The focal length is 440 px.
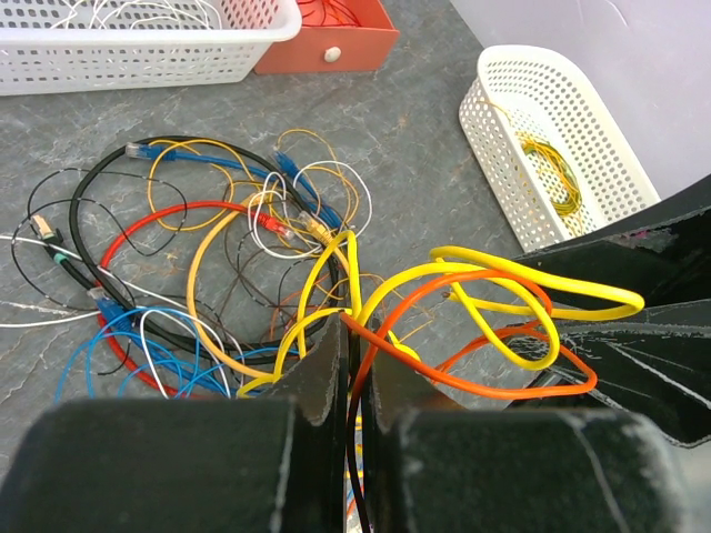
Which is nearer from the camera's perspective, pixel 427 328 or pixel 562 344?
pixel 562 344

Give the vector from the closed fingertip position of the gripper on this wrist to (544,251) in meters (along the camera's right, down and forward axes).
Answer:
(0.081, -0.026, 0.039)

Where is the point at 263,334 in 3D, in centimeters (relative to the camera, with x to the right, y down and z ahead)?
(-8.9, 6.1, 39.7)

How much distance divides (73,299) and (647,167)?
767 millimetres

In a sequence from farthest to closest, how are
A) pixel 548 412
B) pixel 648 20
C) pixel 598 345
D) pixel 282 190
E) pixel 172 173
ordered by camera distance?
pixel 648 20, pixel 282 190, pixel 172 173, pixel 598 345, pixel 548 412

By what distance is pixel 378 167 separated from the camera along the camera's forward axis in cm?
54.1

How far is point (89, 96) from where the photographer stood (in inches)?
16.54

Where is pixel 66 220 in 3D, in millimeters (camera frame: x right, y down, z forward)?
(-254, -41, 369)

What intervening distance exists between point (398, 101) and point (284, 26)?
22.2 centimetres

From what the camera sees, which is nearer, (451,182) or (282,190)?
(282,190)

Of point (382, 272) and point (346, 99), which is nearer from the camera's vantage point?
point (382, 272)

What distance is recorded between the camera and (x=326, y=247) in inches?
17.76

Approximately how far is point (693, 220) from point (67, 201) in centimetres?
44.1

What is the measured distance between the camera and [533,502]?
0.03 m

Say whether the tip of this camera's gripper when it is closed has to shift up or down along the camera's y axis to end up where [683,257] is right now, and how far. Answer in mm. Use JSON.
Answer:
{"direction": "up", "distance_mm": 23}

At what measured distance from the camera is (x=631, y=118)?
65.6 centimetres

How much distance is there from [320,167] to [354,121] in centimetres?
9.4

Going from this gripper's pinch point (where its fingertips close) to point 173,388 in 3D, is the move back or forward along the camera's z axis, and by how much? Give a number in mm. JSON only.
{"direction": "forward", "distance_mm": 205}

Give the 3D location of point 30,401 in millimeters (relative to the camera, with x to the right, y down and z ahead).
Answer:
(-244, 98, 317)

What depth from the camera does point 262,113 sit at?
0.50 metres

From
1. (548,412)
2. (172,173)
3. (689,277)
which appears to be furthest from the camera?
(172,173)

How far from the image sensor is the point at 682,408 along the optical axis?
163 mm

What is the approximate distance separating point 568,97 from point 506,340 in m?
0.65

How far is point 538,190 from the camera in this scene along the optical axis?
0.51 m

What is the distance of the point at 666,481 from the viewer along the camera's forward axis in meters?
0.03

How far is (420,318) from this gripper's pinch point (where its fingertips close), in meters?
0.34

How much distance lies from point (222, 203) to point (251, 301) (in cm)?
9.9
